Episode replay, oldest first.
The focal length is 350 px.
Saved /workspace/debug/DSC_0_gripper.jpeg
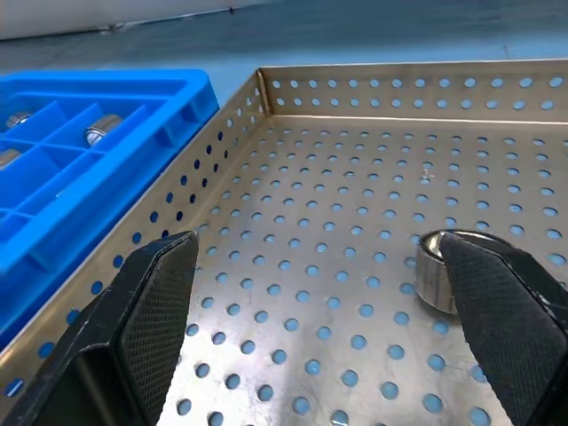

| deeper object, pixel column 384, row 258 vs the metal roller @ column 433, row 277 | pixel column 384, row 258 |
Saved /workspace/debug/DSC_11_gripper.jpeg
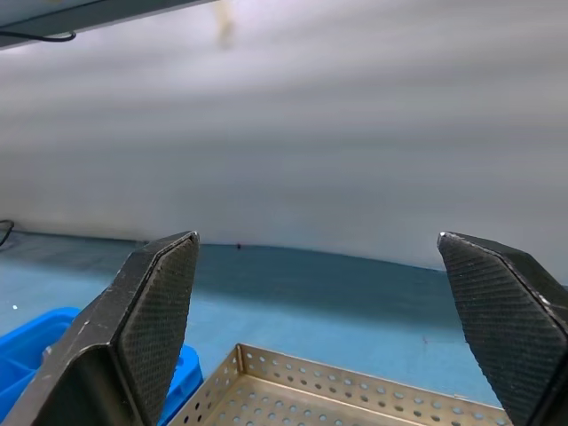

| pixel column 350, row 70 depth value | 18.3 inches |
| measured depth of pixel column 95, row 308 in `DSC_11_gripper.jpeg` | 2.4 inches |
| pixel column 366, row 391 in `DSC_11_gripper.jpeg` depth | 12.2 inches |
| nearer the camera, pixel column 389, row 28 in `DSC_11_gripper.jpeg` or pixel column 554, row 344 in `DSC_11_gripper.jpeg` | pixel column 554, row 344 in `DSC_11_gripper.jpeg` |
